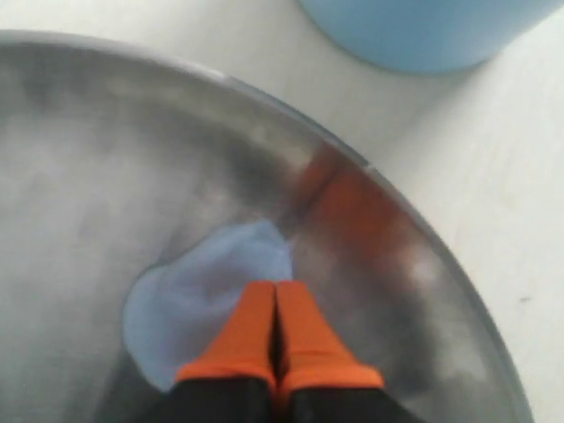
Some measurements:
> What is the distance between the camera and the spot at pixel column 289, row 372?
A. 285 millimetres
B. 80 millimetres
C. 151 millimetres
B
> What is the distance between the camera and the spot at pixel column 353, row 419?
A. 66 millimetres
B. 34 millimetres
A
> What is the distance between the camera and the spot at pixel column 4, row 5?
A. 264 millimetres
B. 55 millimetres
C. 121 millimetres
C
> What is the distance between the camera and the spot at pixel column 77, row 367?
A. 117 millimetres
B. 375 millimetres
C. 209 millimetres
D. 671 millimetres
A
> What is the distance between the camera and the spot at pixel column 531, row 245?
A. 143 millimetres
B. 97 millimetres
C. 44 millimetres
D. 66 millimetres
A
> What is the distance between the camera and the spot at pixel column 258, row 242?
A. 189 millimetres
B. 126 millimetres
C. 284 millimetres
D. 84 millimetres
B
